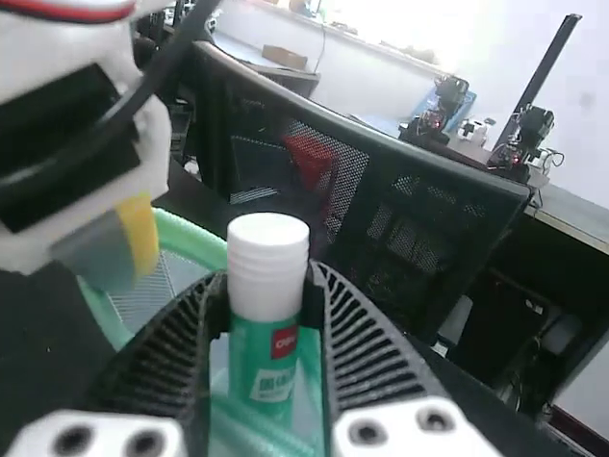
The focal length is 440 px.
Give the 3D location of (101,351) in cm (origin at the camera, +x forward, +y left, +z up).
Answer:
(33.6, 15.6, -9.5)

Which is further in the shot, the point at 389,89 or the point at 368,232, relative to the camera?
the point at 389,89

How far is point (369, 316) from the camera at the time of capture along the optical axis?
0.353 feet

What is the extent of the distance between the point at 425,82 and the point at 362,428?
226.0 cm

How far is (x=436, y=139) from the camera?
4.203 ft

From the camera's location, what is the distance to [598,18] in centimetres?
166.7

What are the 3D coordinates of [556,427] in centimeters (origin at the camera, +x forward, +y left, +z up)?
(152.6, -87.5, -69.2)

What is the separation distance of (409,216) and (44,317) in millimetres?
453

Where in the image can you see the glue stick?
[268,317]

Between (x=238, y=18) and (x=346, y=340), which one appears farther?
(x=238, y=18)

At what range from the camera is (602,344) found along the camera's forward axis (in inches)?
58.06

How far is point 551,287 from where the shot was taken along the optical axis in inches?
59.42

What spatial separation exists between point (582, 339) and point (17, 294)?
1.687m

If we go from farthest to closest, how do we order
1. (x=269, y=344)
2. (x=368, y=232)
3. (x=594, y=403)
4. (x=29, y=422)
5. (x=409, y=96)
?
(x=409, y=96), (x=594, y=403), (x=368, y=232), (x=29, y=422), (x=269, y=344)

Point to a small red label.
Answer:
(287, 342)

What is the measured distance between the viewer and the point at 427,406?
0.261 ft

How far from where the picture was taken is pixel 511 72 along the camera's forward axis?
6.180ft

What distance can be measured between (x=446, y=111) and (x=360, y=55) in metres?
1.000

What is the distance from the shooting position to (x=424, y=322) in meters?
0.664
